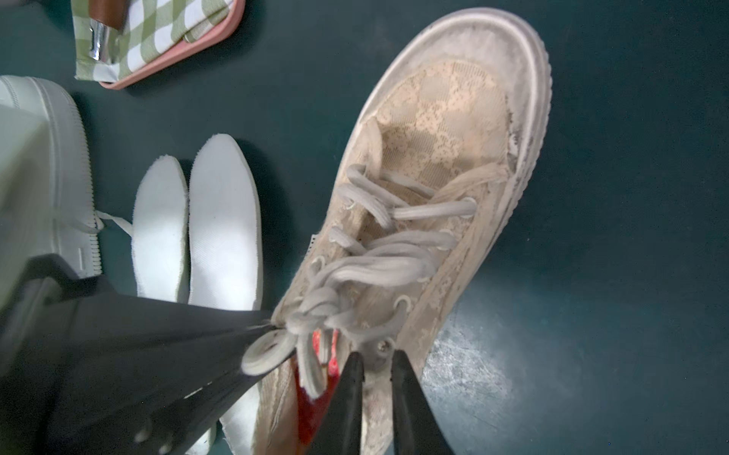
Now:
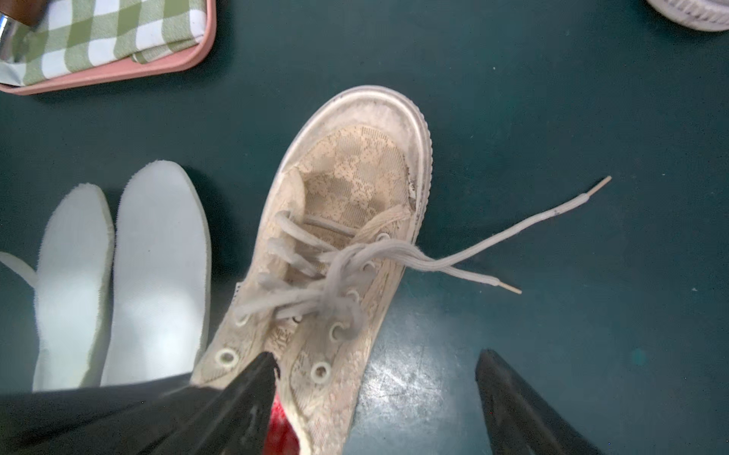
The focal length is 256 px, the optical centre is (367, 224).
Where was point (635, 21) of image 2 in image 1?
out of view
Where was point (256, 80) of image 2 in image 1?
[287, 36]
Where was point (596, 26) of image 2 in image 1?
out of view
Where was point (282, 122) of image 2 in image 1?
[314, 74]
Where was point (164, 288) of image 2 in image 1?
[225, 245]
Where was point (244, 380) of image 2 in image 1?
on the gripper
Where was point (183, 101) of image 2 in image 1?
[228, 73]
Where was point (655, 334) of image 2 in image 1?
out of view
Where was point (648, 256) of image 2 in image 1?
out of view
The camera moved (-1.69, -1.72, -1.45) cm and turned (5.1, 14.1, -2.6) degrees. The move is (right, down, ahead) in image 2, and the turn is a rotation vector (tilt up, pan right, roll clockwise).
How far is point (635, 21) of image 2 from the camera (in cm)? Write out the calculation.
In image 1: out of view, so can't triangulate
Depth ≈ 18.0 cm
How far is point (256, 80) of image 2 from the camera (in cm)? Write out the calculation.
In image 1: (287, 36)
Lens distortion: small, but non-square pixels can throw off triangulation
Depth ≈ 21.3 cm
